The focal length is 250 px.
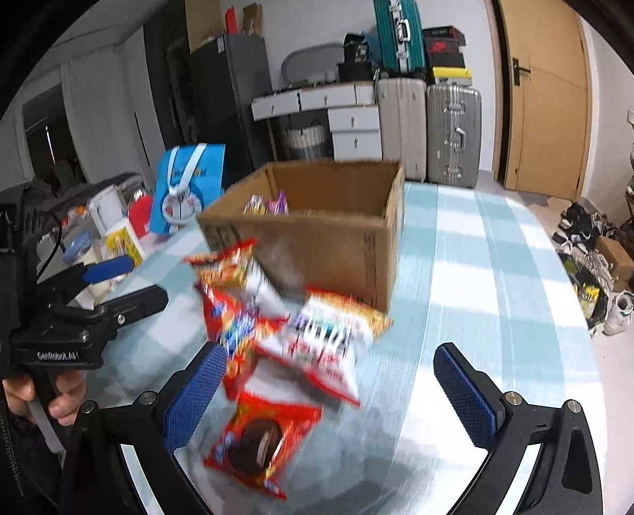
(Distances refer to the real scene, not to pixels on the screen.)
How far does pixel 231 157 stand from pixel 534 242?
8.557 feet

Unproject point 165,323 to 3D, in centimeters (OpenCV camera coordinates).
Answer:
(-20.9, 8.6, 29.3)

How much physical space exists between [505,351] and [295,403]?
0.679ft

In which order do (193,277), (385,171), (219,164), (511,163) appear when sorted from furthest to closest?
(511,163) → (219,164) → (193,277) → (385,171)

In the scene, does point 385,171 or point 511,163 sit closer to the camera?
point 385,171

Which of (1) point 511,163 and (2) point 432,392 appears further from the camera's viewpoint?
(1) point 511,163

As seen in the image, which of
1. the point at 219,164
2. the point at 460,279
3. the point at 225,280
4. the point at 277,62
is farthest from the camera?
the point at 277,62

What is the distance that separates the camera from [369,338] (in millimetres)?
201

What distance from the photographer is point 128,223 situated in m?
0.61

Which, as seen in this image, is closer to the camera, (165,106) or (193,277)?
(193,277)

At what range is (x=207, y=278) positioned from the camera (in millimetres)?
232

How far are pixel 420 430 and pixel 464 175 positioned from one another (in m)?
1.99

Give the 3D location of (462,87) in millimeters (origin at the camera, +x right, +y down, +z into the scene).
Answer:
(1047, -1298, 1320)

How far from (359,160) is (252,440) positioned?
0.34m

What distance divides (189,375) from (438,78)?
226.5cm

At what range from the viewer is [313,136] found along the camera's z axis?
81.74 inches

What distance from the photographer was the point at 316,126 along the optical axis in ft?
6.76

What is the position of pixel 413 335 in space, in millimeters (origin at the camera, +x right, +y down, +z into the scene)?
(95, 76, 227)

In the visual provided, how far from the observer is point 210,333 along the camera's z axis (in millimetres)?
201

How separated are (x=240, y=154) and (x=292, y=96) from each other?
77.0cm

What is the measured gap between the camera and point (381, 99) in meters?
1.66

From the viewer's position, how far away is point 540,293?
0.23m

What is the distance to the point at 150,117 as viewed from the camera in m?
2.51
